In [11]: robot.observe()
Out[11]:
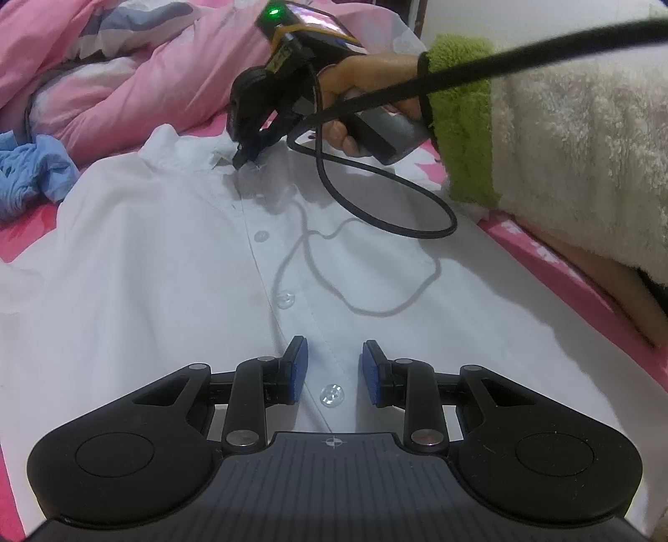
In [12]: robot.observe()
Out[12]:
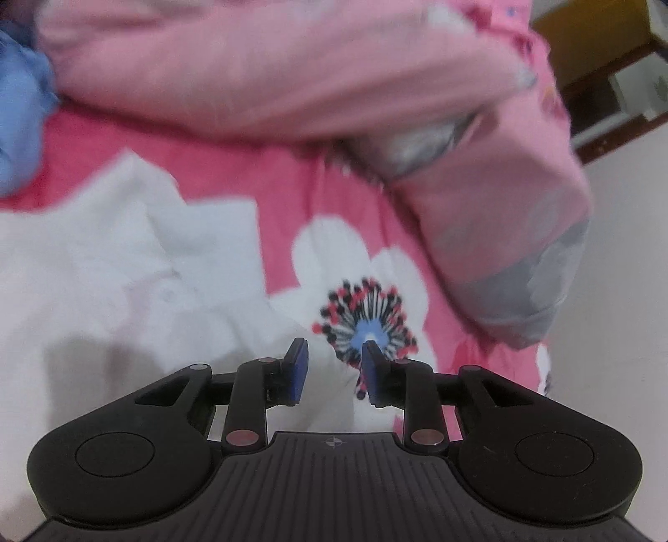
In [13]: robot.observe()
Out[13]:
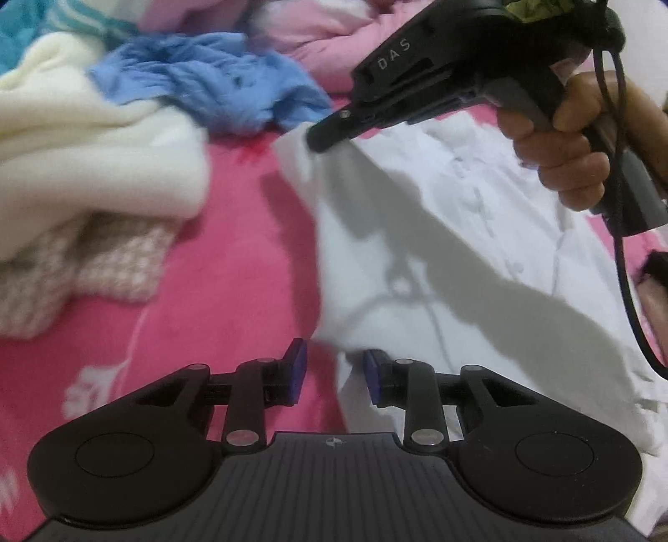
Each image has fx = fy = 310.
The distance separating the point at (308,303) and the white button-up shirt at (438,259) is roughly 10.6 centimetres.
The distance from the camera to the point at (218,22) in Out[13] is 21.2 centimetres.
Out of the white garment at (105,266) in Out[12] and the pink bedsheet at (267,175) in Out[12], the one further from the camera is the pink bedsheet.
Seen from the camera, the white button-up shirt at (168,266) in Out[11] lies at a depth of 18.4 centimetres.
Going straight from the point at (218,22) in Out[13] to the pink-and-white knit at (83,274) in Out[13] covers 26.1 centimetres.
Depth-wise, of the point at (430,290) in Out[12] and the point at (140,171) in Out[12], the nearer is the point at (140,171) in Out[12].
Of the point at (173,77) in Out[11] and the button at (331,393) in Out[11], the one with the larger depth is the point at (173,77) in Out[11].
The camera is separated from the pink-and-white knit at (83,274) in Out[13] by 15.1 centimetres.
